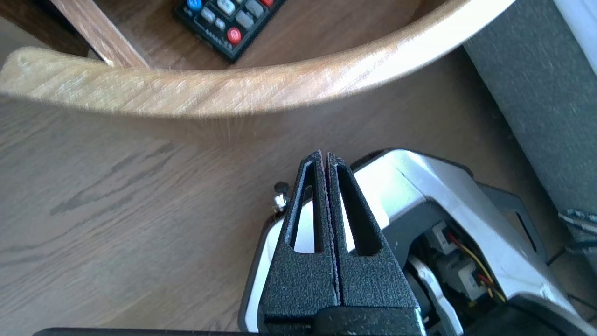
Input: How far does the camera sit from the point at 559,230? No need to be exact.
Output: It's roughly 82 cm from the lens.
Input: How far does the camera sit from the point at 489,166? No need to be exact.
Output: It's roughly 79 cm from the lens.
Input: How far does the camera sit from the point at 571,118? No need to be exact.
Output: It's roughly 52 cm from the lens.
Input: How far does the camera sit from the point at 508,117? No need to be exact.
Output: It's roughly 65 cm from the lens.
